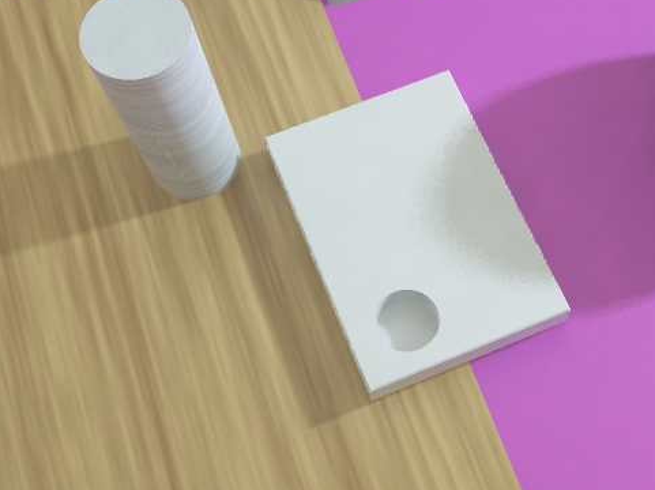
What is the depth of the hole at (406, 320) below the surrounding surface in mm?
8
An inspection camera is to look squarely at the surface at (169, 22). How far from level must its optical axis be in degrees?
90
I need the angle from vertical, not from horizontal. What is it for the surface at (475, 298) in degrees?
90
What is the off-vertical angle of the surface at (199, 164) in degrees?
0
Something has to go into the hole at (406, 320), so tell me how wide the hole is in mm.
17
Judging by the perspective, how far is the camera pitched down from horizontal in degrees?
66
